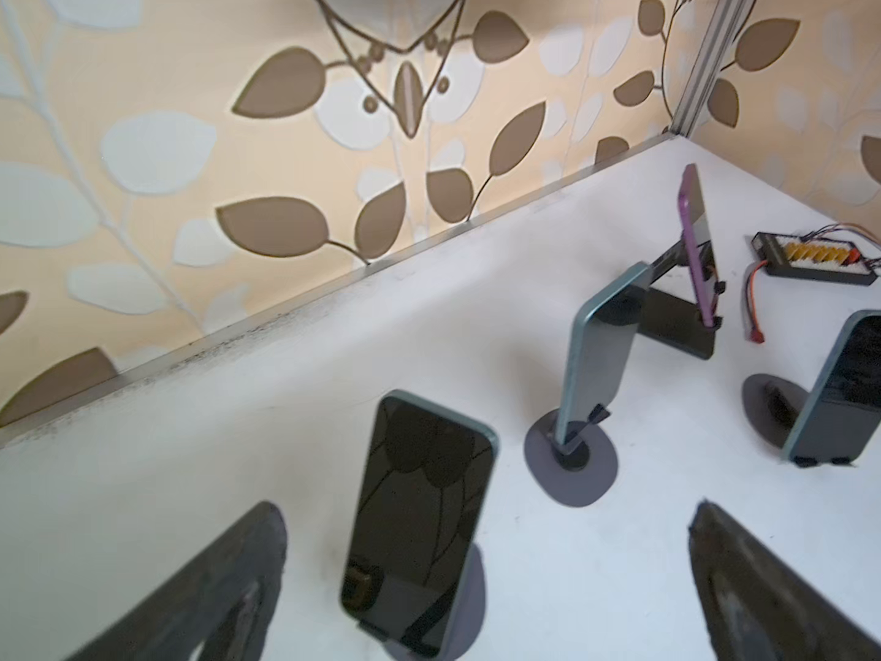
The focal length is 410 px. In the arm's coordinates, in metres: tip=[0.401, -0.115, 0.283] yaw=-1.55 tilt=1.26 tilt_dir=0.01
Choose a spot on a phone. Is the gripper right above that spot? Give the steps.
Phone: pixel (420, 517)
Going straight down, the gripper lands: below the image
Offset right in the image ≈ -0.032 m
Offset up in the image ≈ 0.052 m
Image right, in the arm's axes = (cos(yaw), sin(yaw)) = (cos(-1.55), sin(-1.55)) = (0.021, -1.000)
Image up, in the arm's axes = (-sin(yaw), cos(yaw)) = (1.000, 0.021)
Move = offset right × image right + offset up × image up = -0.032 × (0.021, -1.000) + 0.052 × (1.000, 0.021) = (0.051, 0.033) m
Target = tip + move = (0.401, -0.115) + (0.051, 0.033) = (0.452, -0.082) m
Distance to move = √(0.051² + 0.033²) = 0.061 m
Lined up (within 0.02 m)? 0.061 ≥ 0.02, so no
